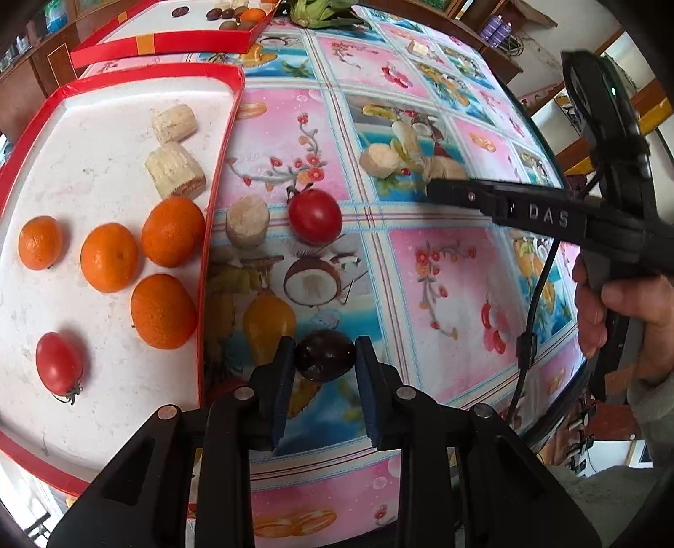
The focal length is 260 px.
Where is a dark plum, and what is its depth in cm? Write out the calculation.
Pixel: (324, 355)
Opposite edges: (312, 331), (336, 379)
Size in the image = √((336 − 312)² + (379 − 331)²) = 54 px
Actual size ≈ 2.5 cm
Distance = focal length × actual size ÷ size in the image = 260 × 2.5 ÷ 54 = 12.0 cm
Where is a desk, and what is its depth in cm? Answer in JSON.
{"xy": [442, 269], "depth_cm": 18.0}
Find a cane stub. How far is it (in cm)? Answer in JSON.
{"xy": [246, 221], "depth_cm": 12.7}
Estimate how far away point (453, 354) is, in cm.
16.3
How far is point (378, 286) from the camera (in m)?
0.162
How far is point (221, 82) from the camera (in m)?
0.159
